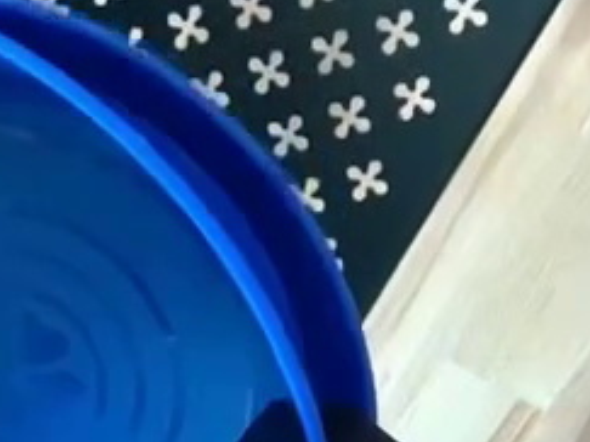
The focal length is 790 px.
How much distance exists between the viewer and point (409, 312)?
29.4 centimetres

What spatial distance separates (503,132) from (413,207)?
142mm

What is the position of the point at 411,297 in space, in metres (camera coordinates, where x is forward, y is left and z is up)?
(0.294, -0.043, -0.029)

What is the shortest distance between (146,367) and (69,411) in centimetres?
1.7

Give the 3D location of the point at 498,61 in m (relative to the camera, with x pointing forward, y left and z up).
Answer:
(0.147, -0.036, 0.028)

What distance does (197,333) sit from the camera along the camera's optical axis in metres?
0.125

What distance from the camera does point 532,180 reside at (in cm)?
28.4

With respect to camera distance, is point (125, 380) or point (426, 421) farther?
point (426, 421)

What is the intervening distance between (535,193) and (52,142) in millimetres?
204

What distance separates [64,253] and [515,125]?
195mm

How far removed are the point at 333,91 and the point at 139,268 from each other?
51 mm

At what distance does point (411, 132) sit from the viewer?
0.150 m

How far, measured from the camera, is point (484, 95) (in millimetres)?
148

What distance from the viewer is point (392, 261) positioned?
154 millimetres

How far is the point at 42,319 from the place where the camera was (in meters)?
0.130

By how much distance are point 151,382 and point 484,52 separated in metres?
0.083

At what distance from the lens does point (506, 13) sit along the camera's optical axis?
0.146m

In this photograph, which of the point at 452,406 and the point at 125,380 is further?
the point at 452,406

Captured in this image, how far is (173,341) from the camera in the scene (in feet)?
0.417

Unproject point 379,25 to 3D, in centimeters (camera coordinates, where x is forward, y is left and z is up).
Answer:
(14.8, -1.5, 3.5)
